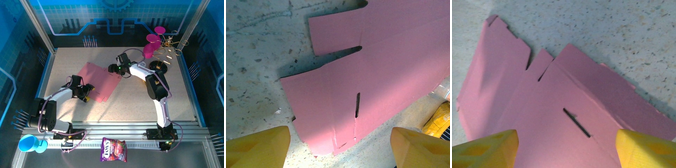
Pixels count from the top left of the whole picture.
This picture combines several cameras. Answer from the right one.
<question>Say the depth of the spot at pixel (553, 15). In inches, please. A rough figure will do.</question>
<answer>Approximately 7 inches.</answer>
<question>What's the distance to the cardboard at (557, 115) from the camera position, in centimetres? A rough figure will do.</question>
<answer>It's about 16 centimetres away.</answer>
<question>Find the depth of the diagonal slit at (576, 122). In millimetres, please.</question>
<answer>It's 149 millimetres away.</answer>
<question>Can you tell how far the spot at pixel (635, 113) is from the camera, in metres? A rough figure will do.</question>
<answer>The spot at pixel (635, 113) sits about 0.12 metres away.</answer>
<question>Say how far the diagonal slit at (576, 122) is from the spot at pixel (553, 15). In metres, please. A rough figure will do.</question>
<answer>I'd say 0.13 metres.</answer>
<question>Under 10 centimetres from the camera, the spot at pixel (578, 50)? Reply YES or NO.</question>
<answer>NO</answer>
